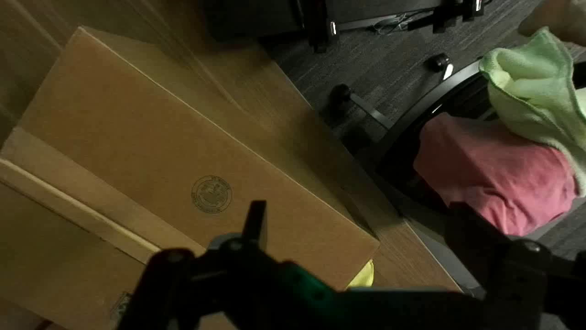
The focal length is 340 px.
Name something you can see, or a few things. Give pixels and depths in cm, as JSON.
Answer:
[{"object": "hot pink t-shirt", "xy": [495, 169], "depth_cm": 38.2}, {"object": "brown cardboard box", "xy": [137, 137], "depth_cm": 40.3}]

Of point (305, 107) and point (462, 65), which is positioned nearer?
point (305, 107)

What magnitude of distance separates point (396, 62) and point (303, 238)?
3.830 feet

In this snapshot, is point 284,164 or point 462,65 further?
point 462,65

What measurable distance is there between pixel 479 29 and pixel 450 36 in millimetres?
124

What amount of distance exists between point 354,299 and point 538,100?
0.399 meters

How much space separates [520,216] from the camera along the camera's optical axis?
37.5 cm

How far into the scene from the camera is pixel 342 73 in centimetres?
139.4

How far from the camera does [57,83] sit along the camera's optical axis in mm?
380

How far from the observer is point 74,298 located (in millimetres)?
451

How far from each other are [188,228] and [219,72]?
13.11 inches

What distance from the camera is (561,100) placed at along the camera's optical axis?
35.0cm

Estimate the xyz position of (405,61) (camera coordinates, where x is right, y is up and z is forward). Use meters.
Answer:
(0.465, 0.443, 1.407)

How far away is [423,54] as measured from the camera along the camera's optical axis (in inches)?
55.37

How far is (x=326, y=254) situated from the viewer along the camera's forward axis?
461 mm

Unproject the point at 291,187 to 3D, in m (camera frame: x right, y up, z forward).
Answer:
(-0.004, -0.026, 0.433)

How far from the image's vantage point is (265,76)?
2.140 ft

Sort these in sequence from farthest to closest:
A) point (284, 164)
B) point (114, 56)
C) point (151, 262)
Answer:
point (284, 164), point (114, 56), point (151, 262)
